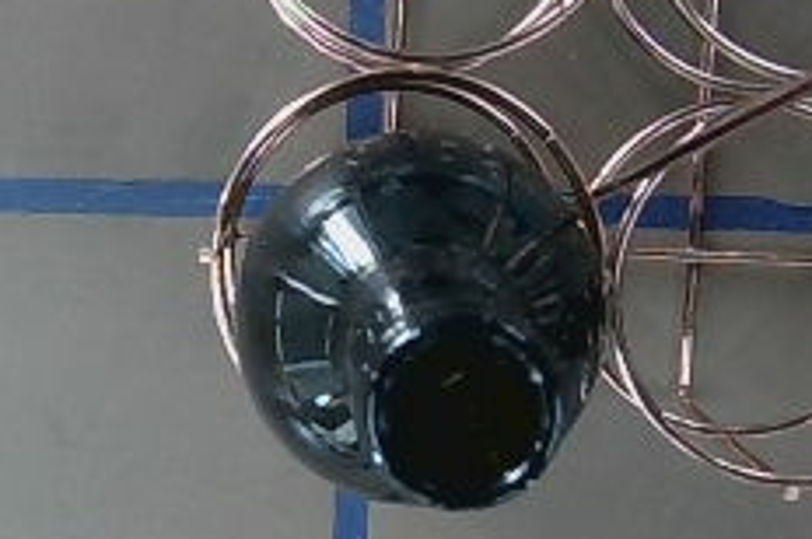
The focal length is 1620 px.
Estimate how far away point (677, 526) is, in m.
0.472
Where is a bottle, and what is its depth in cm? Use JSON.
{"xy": [411, 365], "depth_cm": 20.8}
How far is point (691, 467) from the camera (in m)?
0.469
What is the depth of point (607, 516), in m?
0.471
